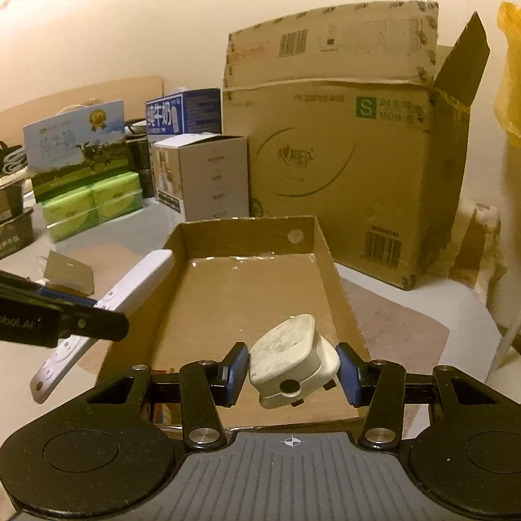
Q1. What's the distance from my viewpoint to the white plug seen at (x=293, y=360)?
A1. 11.8cm

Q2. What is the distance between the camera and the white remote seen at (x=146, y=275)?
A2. 18.8cm

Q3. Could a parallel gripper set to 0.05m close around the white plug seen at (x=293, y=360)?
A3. yep

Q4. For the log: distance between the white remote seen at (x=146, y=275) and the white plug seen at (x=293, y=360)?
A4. 12.7cm

